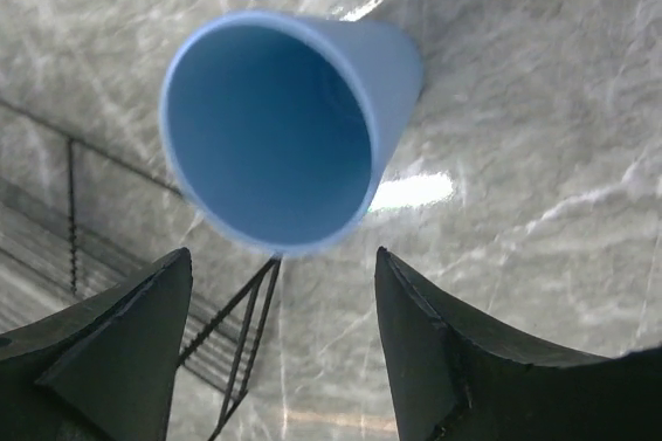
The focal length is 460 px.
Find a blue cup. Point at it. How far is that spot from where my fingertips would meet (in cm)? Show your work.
Where the fingertips would meet: pixel (279, 262), depth: about 14.9 cm
Blue cup: pixel (276, 125), depth: about 22.7 cm
Ahead = object depth - fingertip depth = 22.7 - 14.9 = 7.8 cm
Right of the fingertips: about -0.4 cm
Down from the fingertips: about -5.7 cm
Total distance = sqrt(ahead^2 + right^2 + down^2) = sqrt(7.8^2 + (-0.4)^2 + (-5.7)^2) = 9.7 cm
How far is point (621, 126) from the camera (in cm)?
22.1
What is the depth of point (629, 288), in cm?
25.0
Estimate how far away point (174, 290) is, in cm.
12.9
